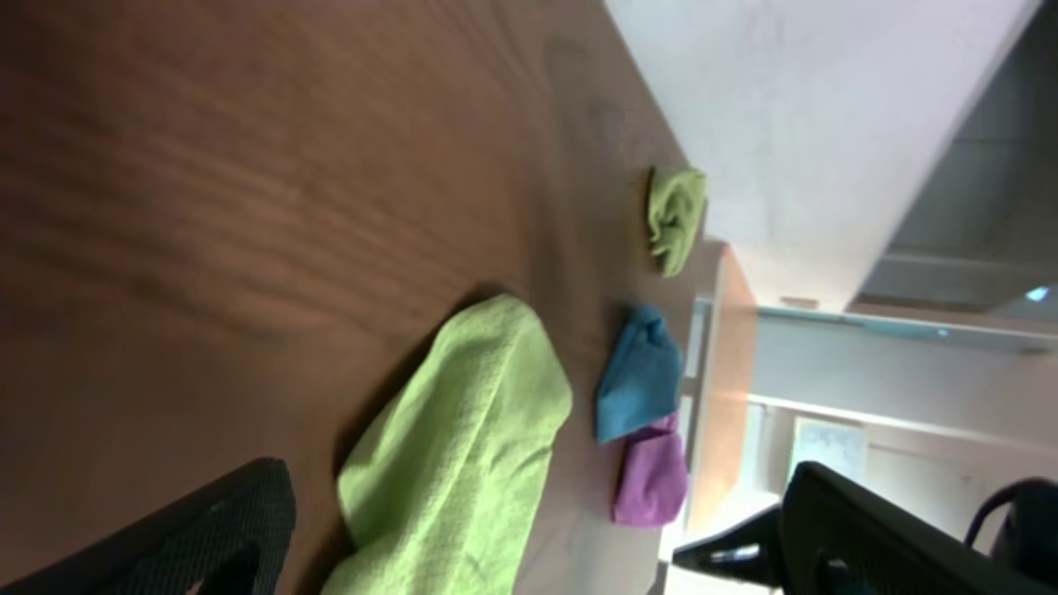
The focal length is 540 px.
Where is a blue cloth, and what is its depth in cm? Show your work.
Position in the image: (645, 372)
Opposite edges: (630, 432), (654, 309)
Apparent size = √((654 − 630)² + (432 − 309)²) = 125 px
True size ≈ 16.1 cm
Distance from the camera = focal length × true size ÷ apparent size = 540 × 16.1 ÷ 125 = 69.6 cm
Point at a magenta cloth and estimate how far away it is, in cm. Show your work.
Position in the image: (652, 493)
Opposite edges: (626, 464), (686, 477)
Apparent size = √((686 − 626)² + (477 − 464)²) = 61 px
True size ≈ 8.6 cm
Distance from the camera = focal length × true size ÷ apparent size = 540 × 8.6 ÷ 61 = 76.1 cm
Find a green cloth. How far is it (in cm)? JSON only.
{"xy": [678, 192], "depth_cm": 73.8}
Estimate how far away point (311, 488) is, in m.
0.266
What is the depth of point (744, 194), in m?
1.054
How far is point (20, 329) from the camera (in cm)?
15.9
